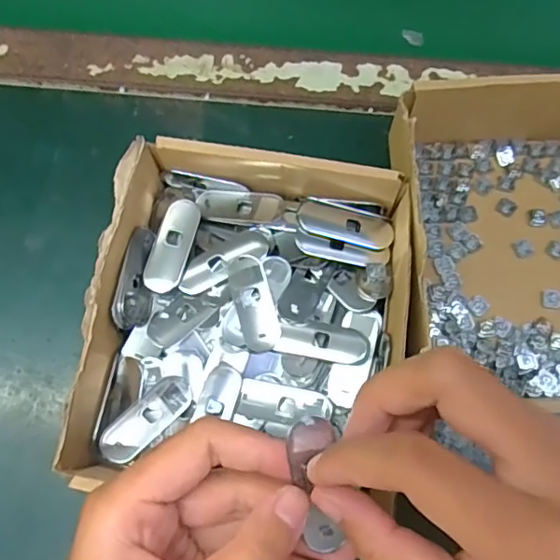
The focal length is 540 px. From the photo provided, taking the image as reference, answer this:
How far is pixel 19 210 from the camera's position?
0.317m

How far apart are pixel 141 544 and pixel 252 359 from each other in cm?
11.2

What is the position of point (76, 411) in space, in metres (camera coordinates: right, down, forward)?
(-0.090, 0.058, 0.240)

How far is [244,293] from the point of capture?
0.277 meters

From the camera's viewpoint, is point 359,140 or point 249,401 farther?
point 359,140

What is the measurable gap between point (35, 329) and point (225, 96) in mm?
177

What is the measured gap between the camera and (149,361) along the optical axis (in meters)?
0.268

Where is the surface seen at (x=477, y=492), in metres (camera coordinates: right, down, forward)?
(0.053, 0.057, 0.147)

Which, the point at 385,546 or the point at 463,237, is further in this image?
the point at 463,237

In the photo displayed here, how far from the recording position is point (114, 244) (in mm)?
259

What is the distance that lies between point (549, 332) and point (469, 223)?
73 millimetres

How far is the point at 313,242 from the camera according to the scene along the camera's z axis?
10.99 inches

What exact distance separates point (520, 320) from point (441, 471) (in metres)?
0.171

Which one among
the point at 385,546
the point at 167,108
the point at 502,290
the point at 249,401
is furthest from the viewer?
the point at 167,108

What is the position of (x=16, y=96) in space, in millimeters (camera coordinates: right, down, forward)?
(-161, -112, 332)

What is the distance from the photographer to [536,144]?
324mm

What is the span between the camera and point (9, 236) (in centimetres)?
31.1

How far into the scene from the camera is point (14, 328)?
29.8 centimetres

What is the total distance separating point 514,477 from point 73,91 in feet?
1.042

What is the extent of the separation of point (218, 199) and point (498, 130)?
169 millimetres

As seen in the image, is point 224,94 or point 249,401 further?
point 224,94

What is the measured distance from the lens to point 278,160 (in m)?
0.268

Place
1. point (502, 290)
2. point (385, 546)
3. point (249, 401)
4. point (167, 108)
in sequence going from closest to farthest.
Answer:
1. point (385, 546)
2. point (249, 401)
3. point (502, 290)
4. point (167, 108)
